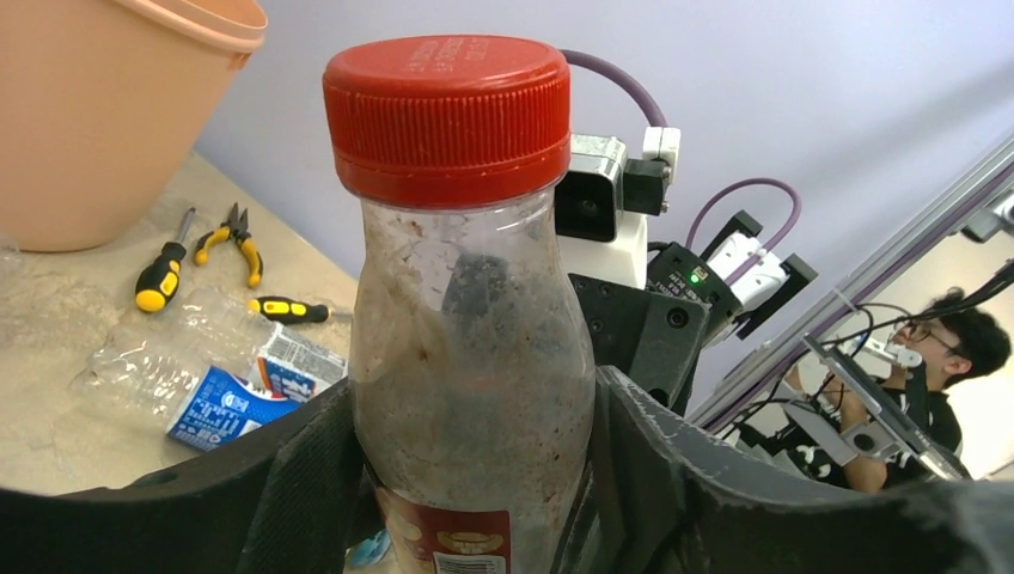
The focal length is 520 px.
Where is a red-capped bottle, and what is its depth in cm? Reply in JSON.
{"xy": [449, 104], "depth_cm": 7.5}
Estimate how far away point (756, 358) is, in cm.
74.9
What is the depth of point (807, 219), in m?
0.695
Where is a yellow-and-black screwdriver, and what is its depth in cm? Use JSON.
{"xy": [157, 287], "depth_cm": 44.0}
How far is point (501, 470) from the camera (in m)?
0.113
